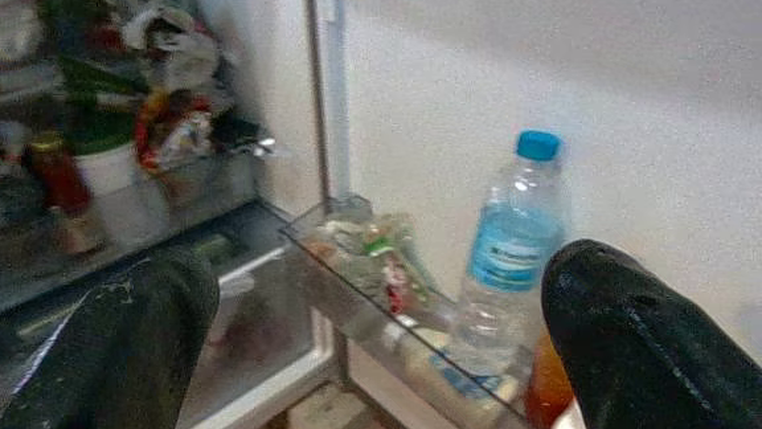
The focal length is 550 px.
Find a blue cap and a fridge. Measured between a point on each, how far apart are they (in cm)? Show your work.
Blue cap: at (537, 144), depth ~ 40.2 cm
Fridge: at (396, 57), depth ~ 51.0 cm
Difference across the image ~ 14.0 cm
Depth difference = 51.0 - 40.2 = 10.8 cm
Total distance = sqrt(difference across the image**2 + depth difference**2) = sqrt(14.0**2 + 10.8**2) = 17.7 cm
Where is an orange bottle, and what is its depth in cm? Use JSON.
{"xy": [548, 396], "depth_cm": 43.3}
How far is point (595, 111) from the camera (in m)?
0.38
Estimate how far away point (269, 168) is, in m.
0.80
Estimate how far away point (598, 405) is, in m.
0.08
